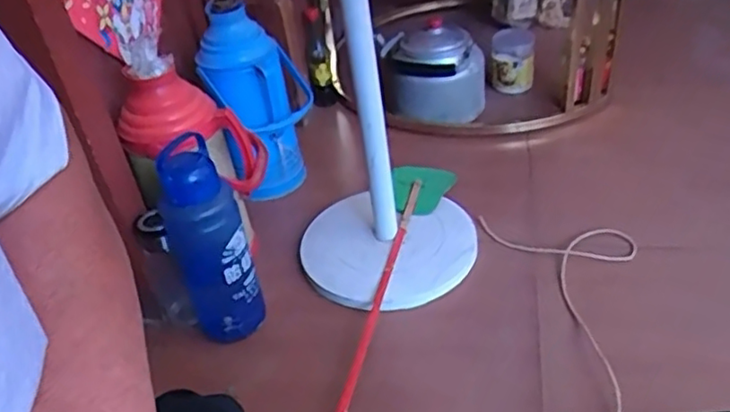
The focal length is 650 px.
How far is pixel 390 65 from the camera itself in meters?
1.364

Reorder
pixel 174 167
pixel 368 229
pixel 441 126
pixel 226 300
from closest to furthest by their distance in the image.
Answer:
1. pixel 174 167
2. pixel 226 300
3. pixel 368 229
4. pixel 441 126

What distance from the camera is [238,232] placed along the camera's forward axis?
0.915m

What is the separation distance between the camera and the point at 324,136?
144.3 cm

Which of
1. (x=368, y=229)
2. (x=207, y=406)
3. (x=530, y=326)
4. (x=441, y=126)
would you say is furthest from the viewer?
(x=441, y=126)

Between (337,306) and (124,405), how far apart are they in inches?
30.12

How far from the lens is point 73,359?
0.913 ft

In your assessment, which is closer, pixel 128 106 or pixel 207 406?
pixel 207 406

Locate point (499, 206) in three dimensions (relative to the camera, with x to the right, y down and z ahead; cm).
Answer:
(25.1, 0.0, 119.7)

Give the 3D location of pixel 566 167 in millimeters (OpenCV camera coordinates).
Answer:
(373, -71, 1195)

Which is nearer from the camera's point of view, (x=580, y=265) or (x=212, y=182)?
(x=212, y=182)

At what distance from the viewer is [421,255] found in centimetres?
106.1

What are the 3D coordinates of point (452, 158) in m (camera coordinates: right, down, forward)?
(0.181, -0.098, 1.337)

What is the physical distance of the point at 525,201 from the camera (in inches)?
46.87

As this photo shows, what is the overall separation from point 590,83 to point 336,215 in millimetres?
671

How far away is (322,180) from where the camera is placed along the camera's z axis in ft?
4.464

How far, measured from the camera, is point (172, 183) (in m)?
0.837

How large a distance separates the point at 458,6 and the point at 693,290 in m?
1.144

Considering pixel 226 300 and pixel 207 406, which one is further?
pixel 226 300

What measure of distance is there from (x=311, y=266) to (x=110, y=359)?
2.608 feet

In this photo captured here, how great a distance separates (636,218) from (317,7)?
0.806m

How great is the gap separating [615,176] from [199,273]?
732 millimetres

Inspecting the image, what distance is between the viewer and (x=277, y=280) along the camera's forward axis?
3.658 ft
